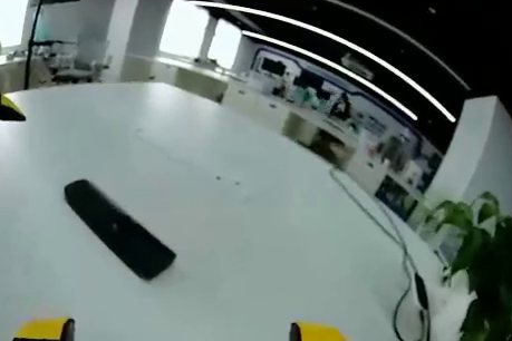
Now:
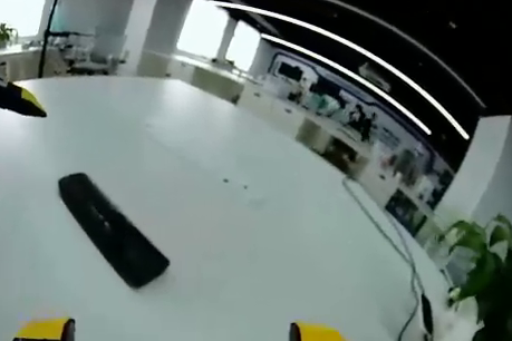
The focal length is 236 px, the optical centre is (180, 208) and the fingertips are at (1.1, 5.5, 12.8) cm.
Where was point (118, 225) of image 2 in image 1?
[124, 225]
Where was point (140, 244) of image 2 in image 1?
[147, 240]
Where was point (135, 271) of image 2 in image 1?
[143, 265]
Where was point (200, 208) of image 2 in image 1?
[197, 206]
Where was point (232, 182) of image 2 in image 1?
[225, 179]
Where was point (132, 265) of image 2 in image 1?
[140, 260]
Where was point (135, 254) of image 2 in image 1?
[142, 250]
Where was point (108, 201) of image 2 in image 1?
[113, 204]
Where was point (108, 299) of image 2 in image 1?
[116, 293]
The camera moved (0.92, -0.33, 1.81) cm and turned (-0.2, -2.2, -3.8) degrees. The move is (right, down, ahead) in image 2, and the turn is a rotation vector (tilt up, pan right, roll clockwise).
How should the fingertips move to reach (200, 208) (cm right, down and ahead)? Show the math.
Match in image 1: (197, 206)
Lens distortion: small
Without the rotation = (197, 206) rotated by (0.2, 2.2, 3.8) degrees = (206, 207)
Parallax in x = 206 - 200 = 6 px, too small to triangulate
Depth by eye ≈ 28.7 cm
Right of the camera = (x - centre x) * depth / focal length = (200 - 180) * 28.7 / 236 = 2.4 cm
Down from the camera = (y - centre y) * depth / focal length = (208 - 208) * 28.7 / 236 = 0.0 cm
From the fingertips = (right, down, depth) - fingertips = (2.4, 0.0, 28.7) - (1.1, 5.5, 12.8) = (1.3, -5.5, 15.9) cm
Would the fingertips close on that exact spot? no
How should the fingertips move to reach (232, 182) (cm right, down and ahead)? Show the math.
Match in image 1: (225, 179)
Lens distortion: small
Without the rotation = (225, 179) rotated by (0.2, 2.2, 3.8) degrees = (236, 181)
Parallax in x = 236 - 232 = 4 px, too small to triangulate
Depth by eye ≈ 36.4 cm
Right of the camera ≈ 8.2 cm
Down from the camera ≈ -4.2 cm
From the fingertips = (right, down, depth) - fingertips = (8.2, -4.2, 36.4) - (1.1, 5.5, 12.8) = (7.1, -9.7, 23.6) cm
Would the fingertips close on that exact spot? no
